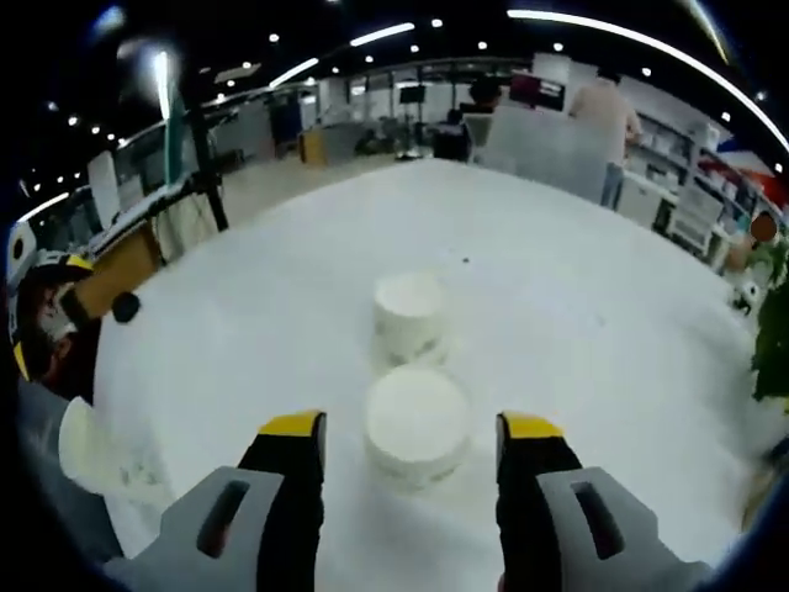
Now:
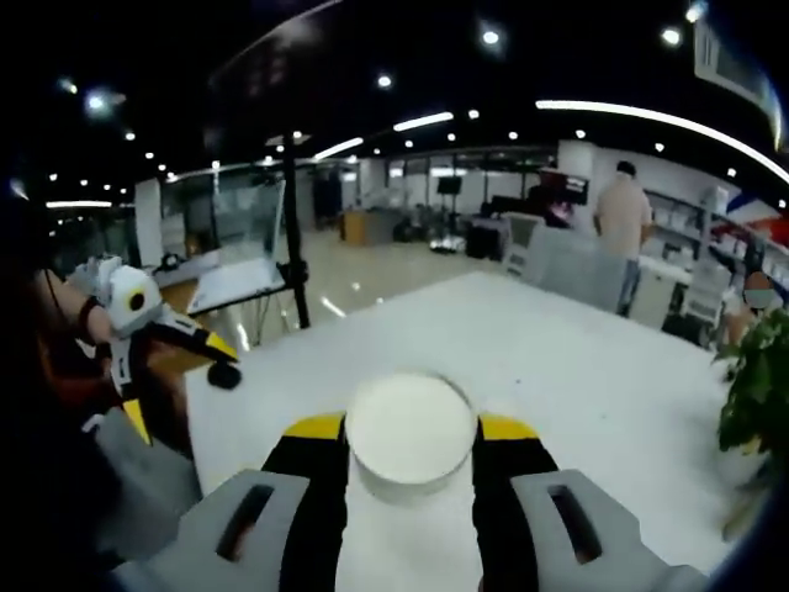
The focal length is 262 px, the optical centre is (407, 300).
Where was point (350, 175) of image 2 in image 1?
[310, 98]
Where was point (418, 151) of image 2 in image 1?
[380, 65]
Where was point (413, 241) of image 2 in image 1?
[378, 153]
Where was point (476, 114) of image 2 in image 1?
[440, 23]
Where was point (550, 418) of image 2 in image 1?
[518, 317]
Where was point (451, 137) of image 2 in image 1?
[415, 49]
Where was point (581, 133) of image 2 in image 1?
[559, 46]
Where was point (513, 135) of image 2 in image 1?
[482, 44]
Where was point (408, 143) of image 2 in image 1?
[368, 58]
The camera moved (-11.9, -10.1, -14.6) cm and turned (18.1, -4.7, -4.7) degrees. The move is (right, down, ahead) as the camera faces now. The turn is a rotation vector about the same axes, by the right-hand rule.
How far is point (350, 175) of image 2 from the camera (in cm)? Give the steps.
Same point in image 1: (310, 98)
Lens distortion: too large to triangulate
Depth by eye ~ 540.2 cm
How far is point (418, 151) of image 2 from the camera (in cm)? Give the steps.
Same point in image 1: (380, 65)
Lens distortion: too large to triangulate
Depth by eye ~ 522.3 cm
